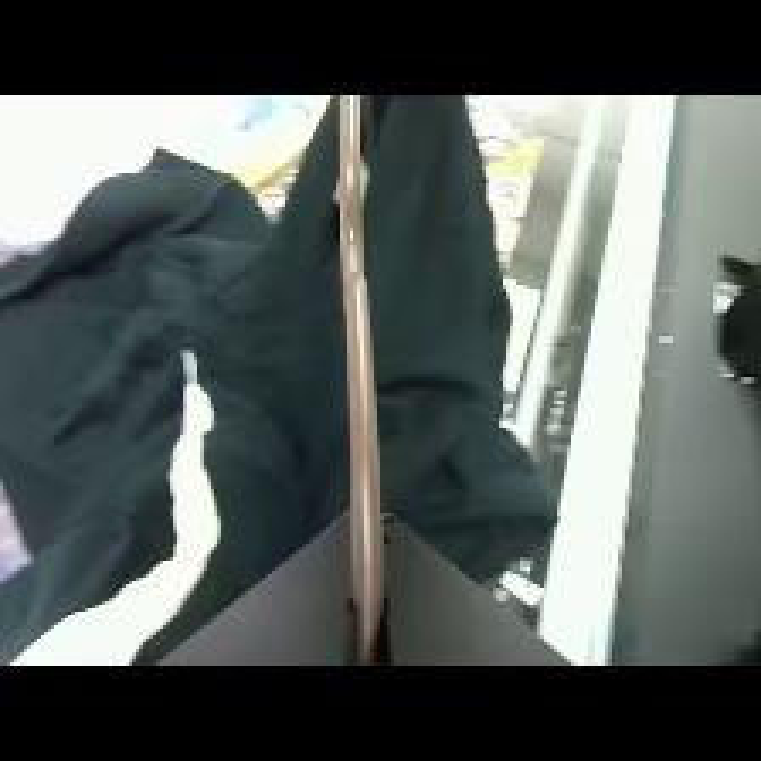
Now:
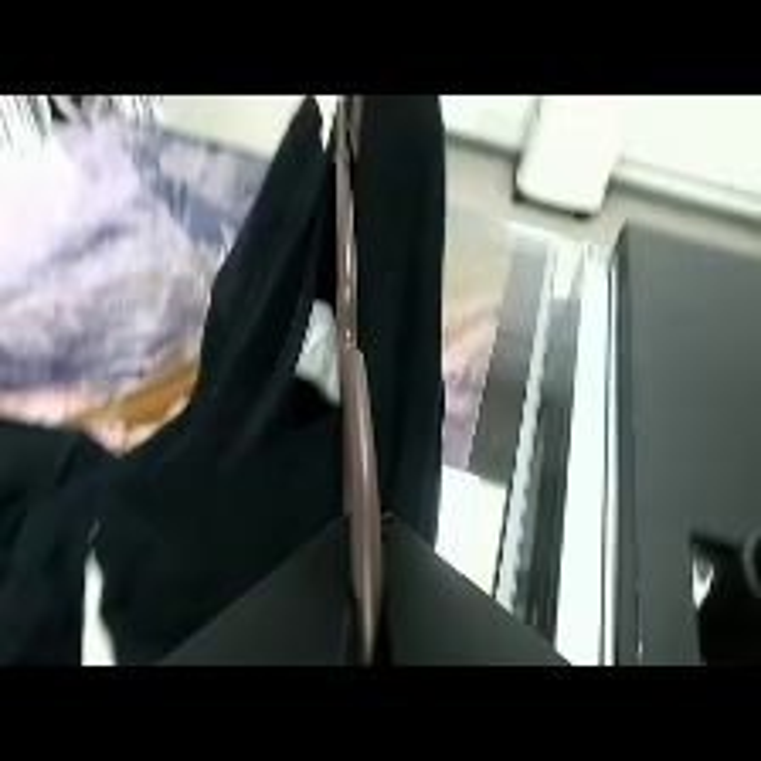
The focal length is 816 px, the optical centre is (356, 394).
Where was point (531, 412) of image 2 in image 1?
[581, 163]
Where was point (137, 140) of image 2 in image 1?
out of view
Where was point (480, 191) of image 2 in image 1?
out of view
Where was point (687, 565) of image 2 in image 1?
[712, 286]
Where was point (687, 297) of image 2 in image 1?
out of view
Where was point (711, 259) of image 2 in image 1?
out of view
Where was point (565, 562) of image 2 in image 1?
[604, 287]
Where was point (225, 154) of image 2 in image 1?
out of view
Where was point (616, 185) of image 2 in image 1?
out of view
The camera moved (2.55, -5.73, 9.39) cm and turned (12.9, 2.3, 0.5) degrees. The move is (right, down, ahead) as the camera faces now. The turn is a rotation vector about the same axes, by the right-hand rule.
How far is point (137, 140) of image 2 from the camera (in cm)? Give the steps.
In image 1: out of view, so can't triangulate
Depth: about 95.1 cm
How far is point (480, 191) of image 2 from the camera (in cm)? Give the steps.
In image 1: out of view, so can't triangulate
Depth: about 306.5 cm
